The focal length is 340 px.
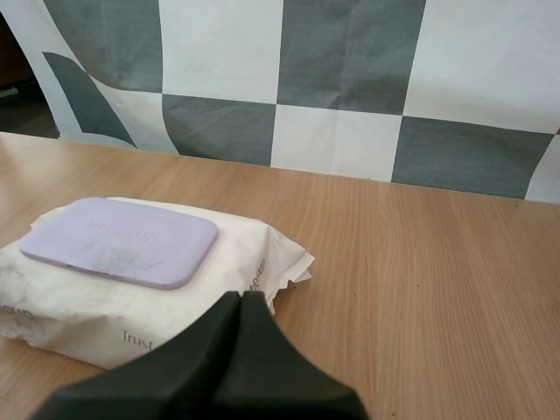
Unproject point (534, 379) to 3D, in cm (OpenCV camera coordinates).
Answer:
(16.3, 10.7, 21.7)

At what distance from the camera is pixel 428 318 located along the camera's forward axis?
254 millimetres

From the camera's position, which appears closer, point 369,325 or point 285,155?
point 369,325

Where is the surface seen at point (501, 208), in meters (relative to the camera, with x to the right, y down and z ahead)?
(0.247, -0.005, 0.378)

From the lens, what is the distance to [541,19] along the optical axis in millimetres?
315

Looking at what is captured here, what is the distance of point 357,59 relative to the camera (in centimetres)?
38.4

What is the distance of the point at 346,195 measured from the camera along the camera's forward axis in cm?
39.4

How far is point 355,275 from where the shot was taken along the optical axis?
29.1cm

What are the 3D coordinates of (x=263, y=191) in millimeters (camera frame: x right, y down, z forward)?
(-21, -26, 397)

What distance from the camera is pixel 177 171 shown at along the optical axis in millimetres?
431

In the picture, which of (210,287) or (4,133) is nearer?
(210,287)

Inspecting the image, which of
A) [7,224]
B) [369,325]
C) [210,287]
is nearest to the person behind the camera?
[210,287]

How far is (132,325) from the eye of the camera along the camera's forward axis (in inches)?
6.76

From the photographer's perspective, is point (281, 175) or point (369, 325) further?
point (281, 175)

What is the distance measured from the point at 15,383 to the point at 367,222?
12.09 inches

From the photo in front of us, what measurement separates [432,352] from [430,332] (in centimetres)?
1.7

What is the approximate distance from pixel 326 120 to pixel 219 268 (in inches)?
11.03

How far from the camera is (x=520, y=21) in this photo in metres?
0.320

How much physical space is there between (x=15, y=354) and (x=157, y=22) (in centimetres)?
38.4

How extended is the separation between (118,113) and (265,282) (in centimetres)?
38.9

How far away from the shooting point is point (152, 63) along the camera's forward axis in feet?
1.435

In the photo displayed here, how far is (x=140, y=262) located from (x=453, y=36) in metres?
0.364

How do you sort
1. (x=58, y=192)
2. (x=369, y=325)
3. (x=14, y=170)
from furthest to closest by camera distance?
(x=14, y=170)
(x=58, y=192)
(x=369, y=325)
